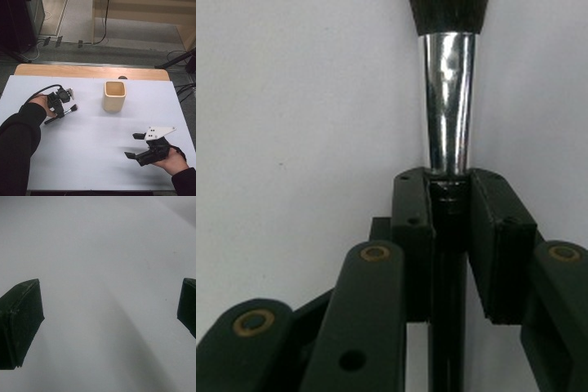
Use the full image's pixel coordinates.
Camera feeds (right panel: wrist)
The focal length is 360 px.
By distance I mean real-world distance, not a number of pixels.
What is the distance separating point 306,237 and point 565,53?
0.310 feet

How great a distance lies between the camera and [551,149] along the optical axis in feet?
0.337

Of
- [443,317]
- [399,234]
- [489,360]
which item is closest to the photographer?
[399,234]

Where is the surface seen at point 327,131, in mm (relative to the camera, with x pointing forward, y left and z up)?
(106, 19, 19)

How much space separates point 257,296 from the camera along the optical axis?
0.121m

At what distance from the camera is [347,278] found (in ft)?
0.214

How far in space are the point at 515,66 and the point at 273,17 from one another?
69mm

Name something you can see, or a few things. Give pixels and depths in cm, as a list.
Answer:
- chrome ferrule (449, 98): 8.0 cm

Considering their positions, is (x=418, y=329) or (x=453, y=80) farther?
(x=418, y=329)

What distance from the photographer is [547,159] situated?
0.339 feet

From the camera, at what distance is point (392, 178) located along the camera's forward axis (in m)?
0.108

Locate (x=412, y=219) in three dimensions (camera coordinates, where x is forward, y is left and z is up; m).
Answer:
(0.075, -0.004, -0.005)

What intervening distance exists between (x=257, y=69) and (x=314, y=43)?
0.018 meters

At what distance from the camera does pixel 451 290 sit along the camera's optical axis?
3.64 inches

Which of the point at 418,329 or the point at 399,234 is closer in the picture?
the point at 399,234

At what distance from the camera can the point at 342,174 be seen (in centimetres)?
10.9

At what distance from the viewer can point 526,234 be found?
0.071 metres

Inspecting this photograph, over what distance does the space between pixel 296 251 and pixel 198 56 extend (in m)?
0.064
